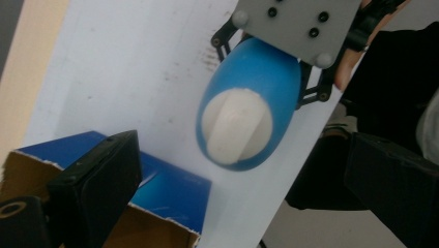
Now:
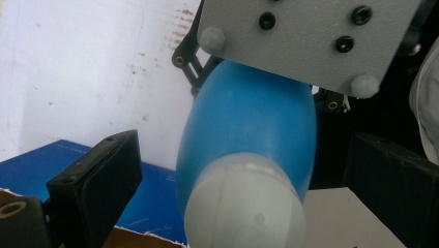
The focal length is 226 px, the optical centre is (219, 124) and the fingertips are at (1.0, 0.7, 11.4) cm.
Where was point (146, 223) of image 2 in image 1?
[167, 211]
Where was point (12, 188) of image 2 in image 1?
[58, 163]
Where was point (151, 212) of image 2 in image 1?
[171, 202]
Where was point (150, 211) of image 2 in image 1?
[170, 201]
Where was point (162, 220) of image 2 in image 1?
[180, 210]
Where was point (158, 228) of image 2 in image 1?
[178, 216]
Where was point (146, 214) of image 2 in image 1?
[167, 203]
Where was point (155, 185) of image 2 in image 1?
[174, 181]
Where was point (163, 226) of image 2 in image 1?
[181, 215]
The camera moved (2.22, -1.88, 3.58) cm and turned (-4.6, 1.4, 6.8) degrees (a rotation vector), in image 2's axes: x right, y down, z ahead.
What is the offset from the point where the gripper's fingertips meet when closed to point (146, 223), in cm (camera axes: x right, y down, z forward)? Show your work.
Same point in image 1: (167, 211)
Lens distortion: small
Corrected for the turn = (167, 211) rotated by (4.6, -1.4, -6.8) degrees = (172, 197)
Parallax in x = 172 - 146 = 26 px
Pixels from centre = 172 - 219 = -47 px
Depth = (focal length * move right - pixels from centre * move ahead) / parallax = (226 * 2.22 - (-47) * 3.58) / 26 = (501.72 - (-168.26)) / 26 = 669.98 / 26 = 25.8 cm
Right of the camera ≈ -8.5 cm
Down from the camera ≈ 11.5 cm
From the fingertips = (right, down, depth) - fingertips = (-8.5, 11.5, 25.8) - (1.0, 0.7, 11.4) = (-9.5, 10.8, 14.4) cm
Between the fingers? no
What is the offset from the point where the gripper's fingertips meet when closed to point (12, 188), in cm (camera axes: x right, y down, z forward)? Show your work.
Same point in image 1: (58, 163)
Lens distortion: small
Corrected for the turn = (58, 163) rotated by (4.6, -1.4, -6.8) degrees = (57, 164)
Parallax in x = 57 - 12 = 45 px
Pixels from centre = 57 - 219 = -162 px
Depth = (focal length * move right - pixels from centre * move ahead) / parallax = (226 * 2.22 - (-162) * 3.58) / 45 = (501.72 - (-579.96)) / 45 = 1081.68 / 45 = 24.0 cm
Right of the camera ≈ -22.2 cm
Down from the camera ≈ 6.9 cm
From the fingertips = (right, down, depth) - fingertips = (-22.2, 6.9, 24.0) - (1.0, 0.7, 11.4) = (-23.2, 6.2, 12.6) cm
Between the fingers? no
